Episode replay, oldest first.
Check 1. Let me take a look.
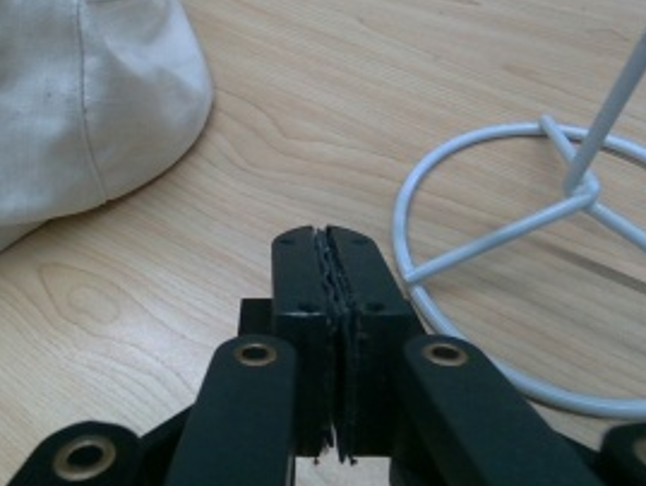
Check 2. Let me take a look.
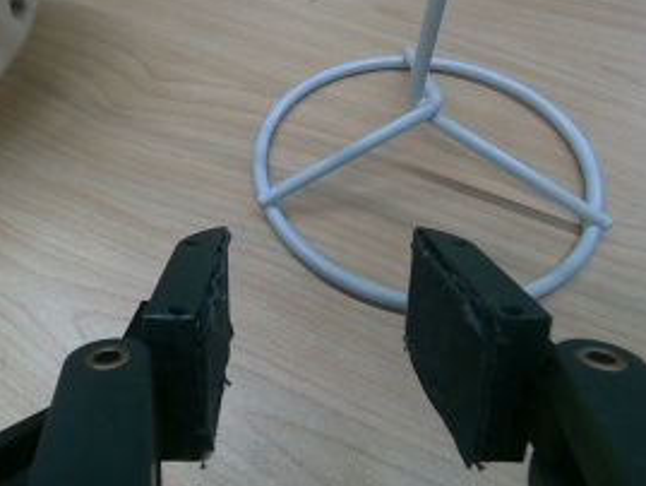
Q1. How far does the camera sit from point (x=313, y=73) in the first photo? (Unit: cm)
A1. 28.4 cm

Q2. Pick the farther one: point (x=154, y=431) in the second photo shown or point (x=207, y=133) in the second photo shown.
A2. point (x=207, y=133) in the second photo shown

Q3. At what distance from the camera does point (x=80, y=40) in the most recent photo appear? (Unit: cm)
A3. 25.9 cm

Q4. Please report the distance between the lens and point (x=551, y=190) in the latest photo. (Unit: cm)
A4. 20.1 cm

